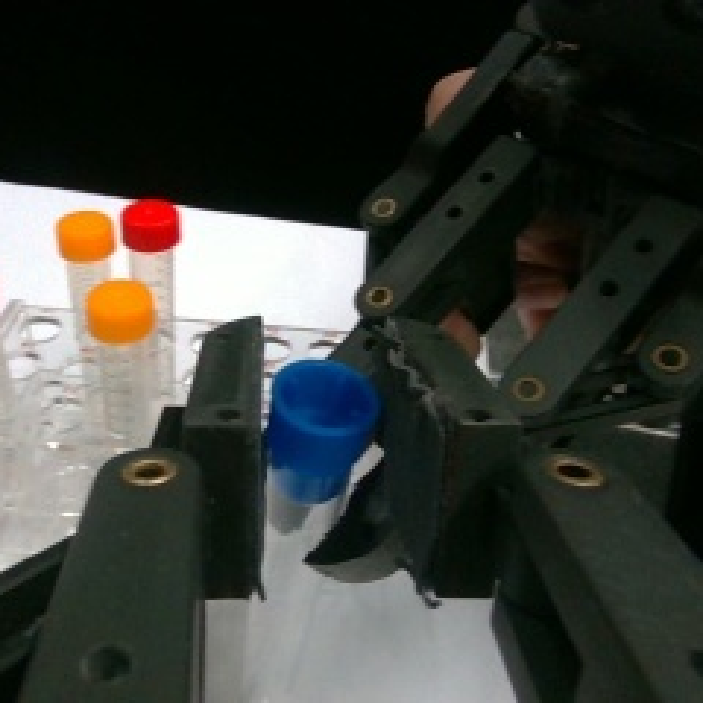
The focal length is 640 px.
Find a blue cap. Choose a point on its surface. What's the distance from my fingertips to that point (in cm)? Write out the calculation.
Where the fingertips would meet: at (317, 394), depth ≈ 11.4 cm
Blue cap: at (326, 402), depth ≈ 10.4 cm
Ahead = object depth − fingertip depth = 10.4 − 11.4 = -1.0 cm
Right of the fingertips ≈ 0.1 cm
Down from the fingertips ≈ 0.1 cm
Total distance = √(ahead² + right² + down²) = √((-1.0)² + 0.1² + 0.1²) = 1.0 cm
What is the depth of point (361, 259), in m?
0.459
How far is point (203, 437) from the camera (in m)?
0.074
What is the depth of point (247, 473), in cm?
7.6
